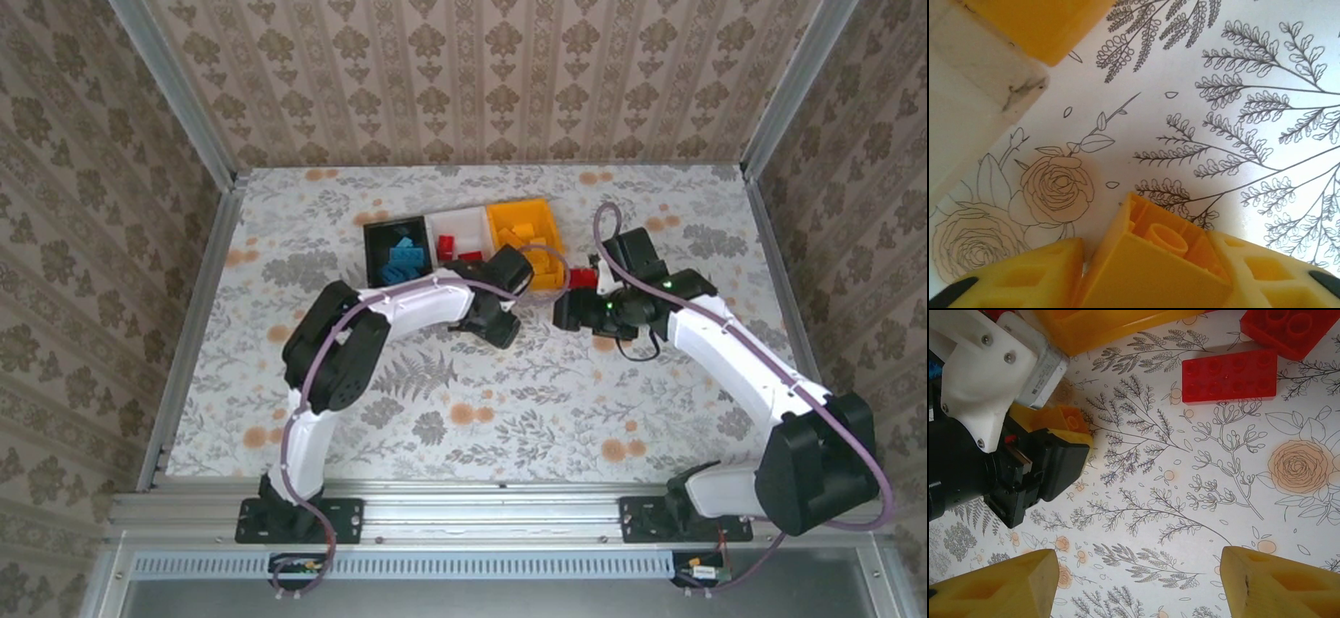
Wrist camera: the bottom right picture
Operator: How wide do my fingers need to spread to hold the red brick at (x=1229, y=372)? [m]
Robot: It measures about 0.032 m.
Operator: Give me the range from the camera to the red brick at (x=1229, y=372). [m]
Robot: The camera is 0.173 m from the red brick at (x=1229, y=372).
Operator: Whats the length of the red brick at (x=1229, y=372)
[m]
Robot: 0.063 m, roughly.
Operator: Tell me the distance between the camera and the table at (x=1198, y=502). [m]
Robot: 0.211 m or so.
